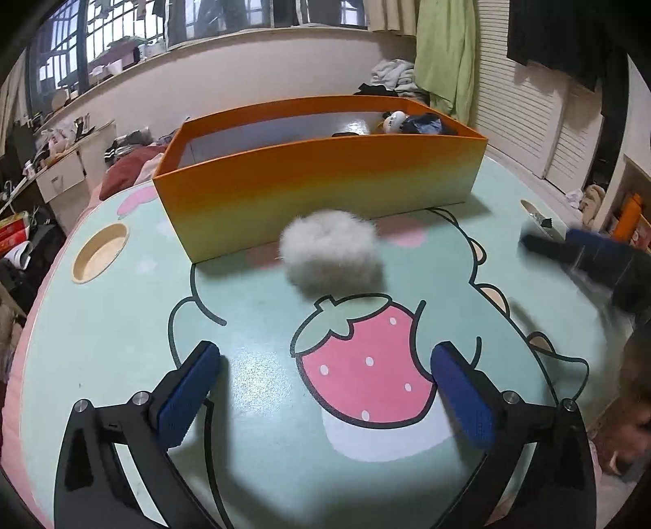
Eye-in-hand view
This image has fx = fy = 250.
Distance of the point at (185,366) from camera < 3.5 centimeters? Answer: no
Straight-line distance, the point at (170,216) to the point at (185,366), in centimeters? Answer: 8.6 centimeters
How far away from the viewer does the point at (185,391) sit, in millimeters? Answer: 73 millimeters
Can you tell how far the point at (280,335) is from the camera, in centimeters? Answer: 12.5 centimeters
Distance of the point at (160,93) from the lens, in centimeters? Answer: 88.7 centimeters
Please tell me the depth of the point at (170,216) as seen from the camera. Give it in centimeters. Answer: 12.1 centimeters
